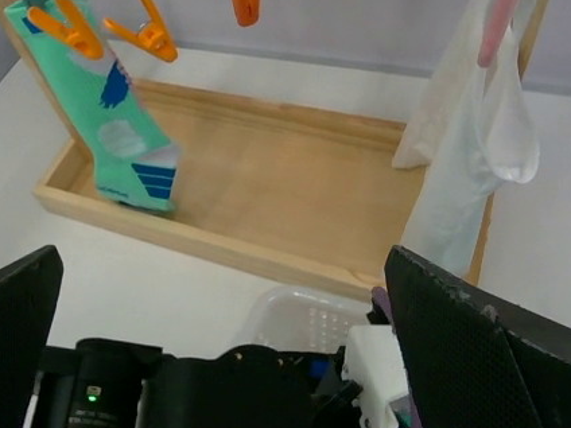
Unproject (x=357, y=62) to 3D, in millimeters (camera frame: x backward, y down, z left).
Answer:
(-833, -239, -112)

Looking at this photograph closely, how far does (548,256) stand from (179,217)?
44.5 cm

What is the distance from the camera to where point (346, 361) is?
0.333 m

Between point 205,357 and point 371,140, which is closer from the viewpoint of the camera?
point 205,357

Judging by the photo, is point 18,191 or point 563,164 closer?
point 563,164

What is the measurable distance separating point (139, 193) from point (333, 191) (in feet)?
0.820

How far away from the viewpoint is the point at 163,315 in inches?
24.74

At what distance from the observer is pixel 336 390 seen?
33.5 centimetres

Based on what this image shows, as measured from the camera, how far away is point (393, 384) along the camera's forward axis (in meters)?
0.287

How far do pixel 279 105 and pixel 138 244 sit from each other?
269 mm

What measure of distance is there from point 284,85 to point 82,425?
2.111 ft

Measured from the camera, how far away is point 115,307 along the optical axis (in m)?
0.640

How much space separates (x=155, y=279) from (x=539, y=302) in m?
0.437

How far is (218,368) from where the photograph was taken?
0.254 metres

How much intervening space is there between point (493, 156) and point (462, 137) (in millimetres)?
22

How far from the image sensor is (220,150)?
0.756 meters

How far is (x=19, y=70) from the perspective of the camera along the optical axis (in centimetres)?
92.4

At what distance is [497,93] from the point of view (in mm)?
302

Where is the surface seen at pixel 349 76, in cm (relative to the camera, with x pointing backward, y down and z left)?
(-81.9, -21.4, -9.8)

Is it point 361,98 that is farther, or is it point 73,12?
point 361,98

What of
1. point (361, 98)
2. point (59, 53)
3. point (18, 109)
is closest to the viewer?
point (59, 53)

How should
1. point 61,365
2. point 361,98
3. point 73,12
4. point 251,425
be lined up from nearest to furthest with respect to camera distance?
1. point 251,425
2. point 61,365
3. point 73,12
4. point 361,98

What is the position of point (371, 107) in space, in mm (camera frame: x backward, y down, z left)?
(-778, -157, -123)
